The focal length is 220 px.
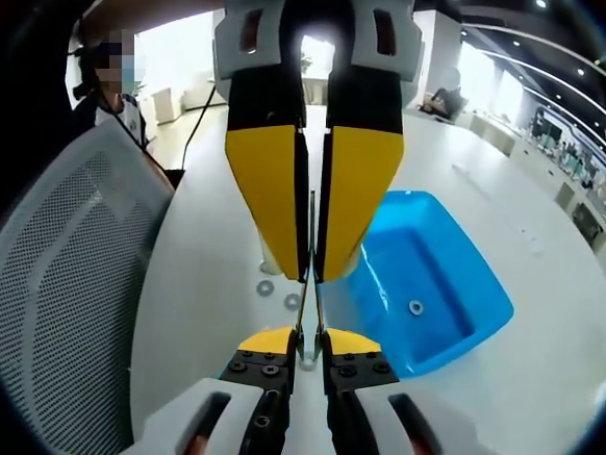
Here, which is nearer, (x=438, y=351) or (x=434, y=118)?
(x=438, y=351)

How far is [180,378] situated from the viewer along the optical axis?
12.0 centimetres

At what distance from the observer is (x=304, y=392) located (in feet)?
0.41

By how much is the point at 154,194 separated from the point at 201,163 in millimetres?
125

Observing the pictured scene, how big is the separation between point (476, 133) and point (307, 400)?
10.688 ft

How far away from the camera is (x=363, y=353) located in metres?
0.08

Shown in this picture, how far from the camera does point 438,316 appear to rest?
0.537 feet

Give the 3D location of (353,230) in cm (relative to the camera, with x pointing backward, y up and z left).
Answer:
(-6.2, -0.1, -1.4)

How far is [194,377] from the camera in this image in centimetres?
12.4

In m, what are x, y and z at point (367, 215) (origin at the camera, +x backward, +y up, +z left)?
(-0.061, 0.004, -0.018)

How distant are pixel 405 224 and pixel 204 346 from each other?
0.24 meters

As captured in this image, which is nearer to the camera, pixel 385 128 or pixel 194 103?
pixel 385 128

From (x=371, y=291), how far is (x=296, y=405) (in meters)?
0.10

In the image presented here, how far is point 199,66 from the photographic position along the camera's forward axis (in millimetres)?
2902

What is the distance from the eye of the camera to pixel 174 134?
2.58 m

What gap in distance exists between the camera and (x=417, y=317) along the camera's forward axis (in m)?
0.17

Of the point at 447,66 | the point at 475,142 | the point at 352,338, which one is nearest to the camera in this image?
the point at 352,338

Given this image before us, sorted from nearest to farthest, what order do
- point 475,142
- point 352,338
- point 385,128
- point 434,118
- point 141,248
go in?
1. point 385,128
2. point 352,338
3. point 141,248
4. point 475,142
5. point 434,118

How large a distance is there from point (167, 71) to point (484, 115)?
17.007 ft

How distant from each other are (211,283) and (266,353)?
0.437 feet

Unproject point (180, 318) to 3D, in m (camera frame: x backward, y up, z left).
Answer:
(-0.159, -0.078, 0.108)

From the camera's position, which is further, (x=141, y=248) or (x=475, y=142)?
(x=475, y=142)

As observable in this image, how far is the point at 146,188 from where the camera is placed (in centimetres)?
24.6
